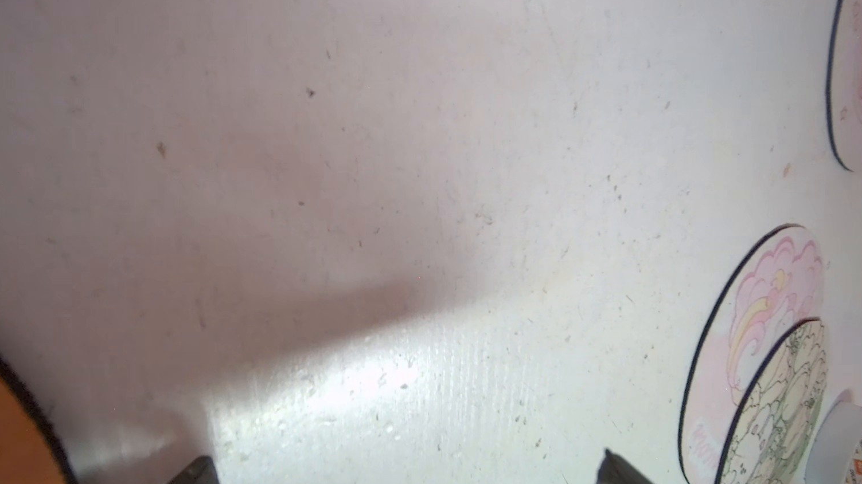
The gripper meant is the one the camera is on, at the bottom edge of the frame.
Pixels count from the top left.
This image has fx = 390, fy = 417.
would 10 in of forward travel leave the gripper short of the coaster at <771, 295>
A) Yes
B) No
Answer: B
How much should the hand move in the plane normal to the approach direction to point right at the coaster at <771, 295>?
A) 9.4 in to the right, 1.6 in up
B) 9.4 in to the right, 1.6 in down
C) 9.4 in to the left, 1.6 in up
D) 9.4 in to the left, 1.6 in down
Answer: B
